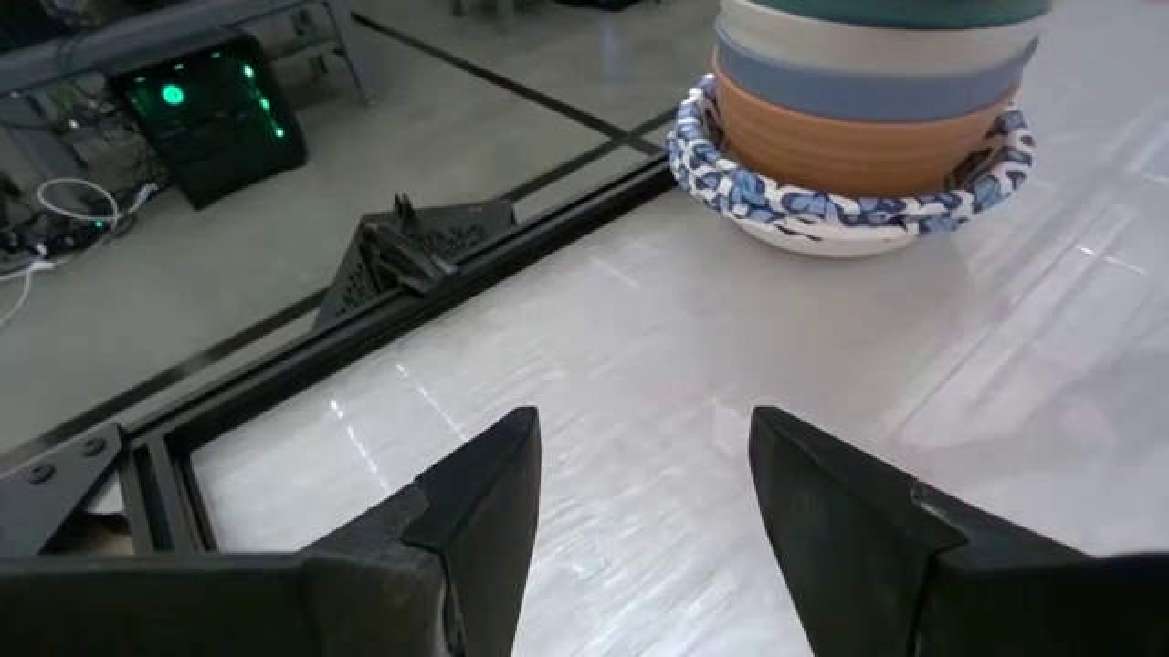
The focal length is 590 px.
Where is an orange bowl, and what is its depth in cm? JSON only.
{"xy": [859, 157], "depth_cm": 25.7}
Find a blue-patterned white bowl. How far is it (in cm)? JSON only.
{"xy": [797, 212], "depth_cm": 26.8}
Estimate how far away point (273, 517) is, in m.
0.266
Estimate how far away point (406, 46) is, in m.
2.725
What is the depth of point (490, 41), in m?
2.686
